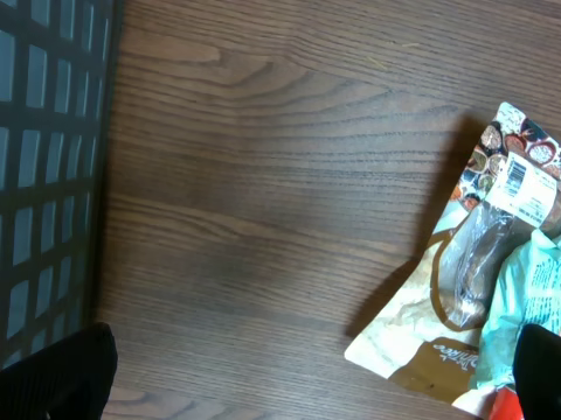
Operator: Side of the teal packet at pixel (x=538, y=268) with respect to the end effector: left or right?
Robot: Right
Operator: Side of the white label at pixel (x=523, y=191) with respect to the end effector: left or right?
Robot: Right
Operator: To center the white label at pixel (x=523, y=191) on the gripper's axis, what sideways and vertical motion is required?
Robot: 151 millimeters right, 34 millimeters down
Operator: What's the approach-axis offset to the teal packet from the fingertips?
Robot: ~148 millimeters
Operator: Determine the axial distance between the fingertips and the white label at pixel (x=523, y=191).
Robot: ~177 millimeters
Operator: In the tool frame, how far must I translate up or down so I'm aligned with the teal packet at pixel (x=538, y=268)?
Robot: 79 millimeters down
